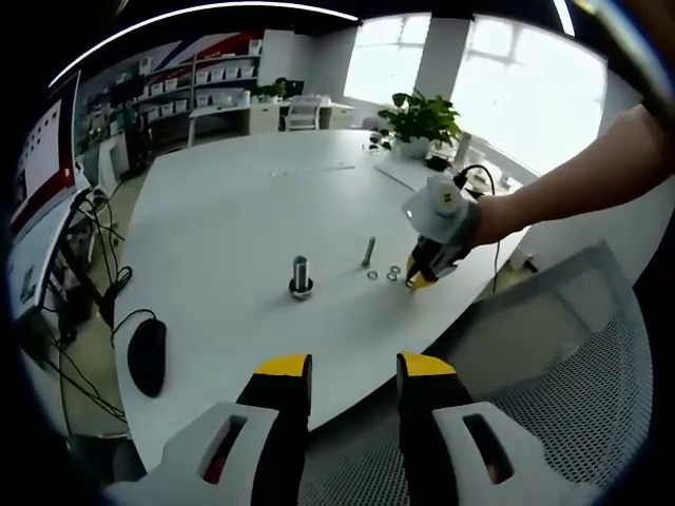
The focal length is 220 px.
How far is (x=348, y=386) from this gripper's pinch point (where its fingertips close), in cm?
15.5

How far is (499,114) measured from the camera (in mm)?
1775

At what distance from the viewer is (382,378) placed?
24.8 centimetres

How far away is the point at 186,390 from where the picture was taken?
17.9cm

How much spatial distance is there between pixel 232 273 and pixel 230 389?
0.619 feet

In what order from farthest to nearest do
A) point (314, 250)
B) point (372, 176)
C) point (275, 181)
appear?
point (372, 176) → point (275, 181) → point (314, 250)

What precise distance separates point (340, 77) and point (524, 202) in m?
5.281

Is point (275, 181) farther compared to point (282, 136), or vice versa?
point (282, 136)

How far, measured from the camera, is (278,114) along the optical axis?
2557mm

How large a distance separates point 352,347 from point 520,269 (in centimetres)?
246.4

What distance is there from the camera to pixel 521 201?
208mm

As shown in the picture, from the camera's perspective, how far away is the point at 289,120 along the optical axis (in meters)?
2.733

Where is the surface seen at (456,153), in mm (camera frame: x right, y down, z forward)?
(636, -608, 1123)

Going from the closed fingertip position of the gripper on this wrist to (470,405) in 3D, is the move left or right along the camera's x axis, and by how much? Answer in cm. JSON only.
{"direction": "right", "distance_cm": 4.4}

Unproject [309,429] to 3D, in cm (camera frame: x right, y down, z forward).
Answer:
(-4.4, 19.3, 18.8)

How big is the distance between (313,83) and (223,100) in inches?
122.70

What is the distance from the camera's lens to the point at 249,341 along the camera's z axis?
254mm

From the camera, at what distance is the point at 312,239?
424 millimetres

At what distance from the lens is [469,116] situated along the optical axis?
2.097 metres

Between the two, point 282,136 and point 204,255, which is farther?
point 282,136

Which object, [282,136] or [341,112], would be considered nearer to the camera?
[282,136]

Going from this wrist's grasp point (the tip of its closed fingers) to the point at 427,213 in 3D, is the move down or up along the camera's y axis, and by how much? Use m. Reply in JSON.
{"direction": "up", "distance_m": 0.096}

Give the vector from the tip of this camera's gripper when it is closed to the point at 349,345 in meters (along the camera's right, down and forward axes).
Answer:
(0.003, 0.068, 0.154)

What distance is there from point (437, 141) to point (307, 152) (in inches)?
26.12

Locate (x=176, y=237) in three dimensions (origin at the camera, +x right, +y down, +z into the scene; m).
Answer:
(-0.360, -0.036, 0.361)

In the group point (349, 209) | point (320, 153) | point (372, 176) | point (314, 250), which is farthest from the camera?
point (320, 153)

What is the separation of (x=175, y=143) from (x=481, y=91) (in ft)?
18.597
